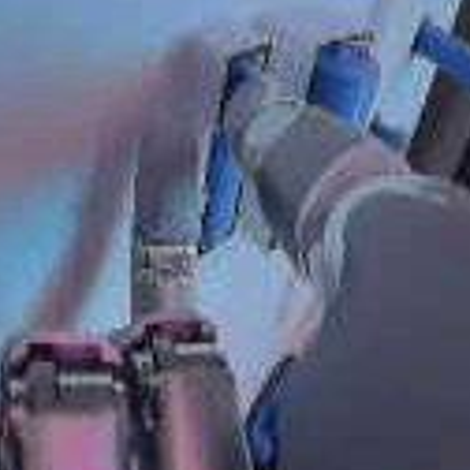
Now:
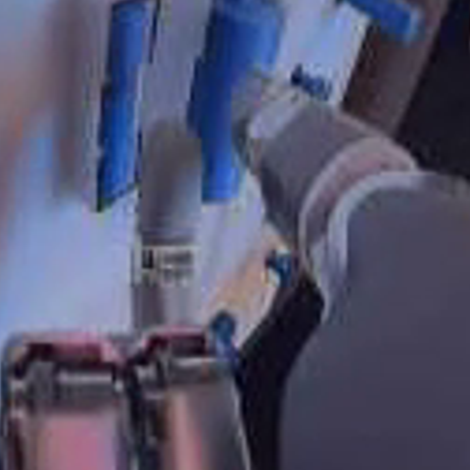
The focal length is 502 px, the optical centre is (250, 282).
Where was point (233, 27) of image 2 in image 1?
[333, 81]
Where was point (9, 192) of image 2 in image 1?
[113, 235]
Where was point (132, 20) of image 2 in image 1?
[245, 74]
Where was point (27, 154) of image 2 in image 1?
[133, 199]
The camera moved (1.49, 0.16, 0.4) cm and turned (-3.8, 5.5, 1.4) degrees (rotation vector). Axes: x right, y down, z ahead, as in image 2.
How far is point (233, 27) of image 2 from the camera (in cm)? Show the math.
Match in image 1: (333, 81)
Lens distortion: too large to triangulate
Estimated depth ≈ 14.0 cm
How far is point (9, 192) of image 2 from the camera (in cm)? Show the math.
Match in image 1: (113, 235)
Lens distortion: too large to triangulate
Estimated depth ≈ 12.9 cm
